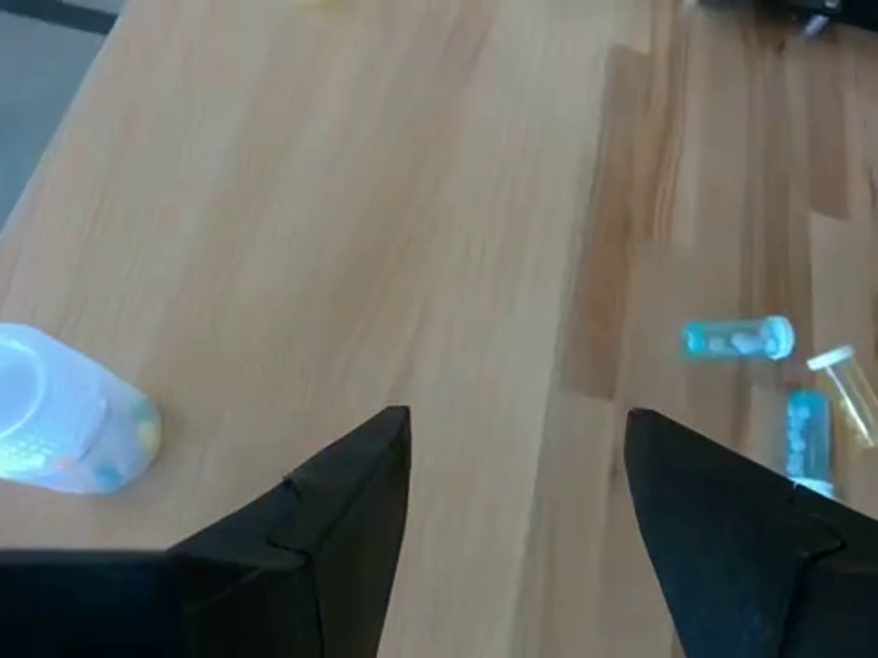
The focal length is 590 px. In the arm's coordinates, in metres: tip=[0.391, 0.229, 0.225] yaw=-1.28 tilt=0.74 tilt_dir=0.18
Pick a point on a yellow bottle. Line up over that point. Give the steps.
Yellow bottle: pixel (851, 393)
Spot straight below the gripper: (480, 497)
Offset right in the picture ≈ 0.260 m
Offset up in the picture ≈ 0.086 m
Picture right, in the arm's axes = (cos(yaw), sin(yaw)) = (cos(-1.28), sin(-1.28)) = (0.287, -0.958)
Picture up, in the arm's axes = (-sin(yaw), cos(yaw)) = (0.958, 0.287)
Move = offset right × picture right + offset up × picture up = 0.260 × (0.287, -0.958) + 0.086 × (0.958, 0.287) = (0.157, -0.224) m
Target = tip + move = (0.391, 0.229) + (0.157, -0.224) = (0.548, 0.005) m
Distance to move = √(0.157² + (-0.224)²) = 0.274 m
Lined up to begin with (within 0.02 m)? 0.274 ≥ 0.02, so no
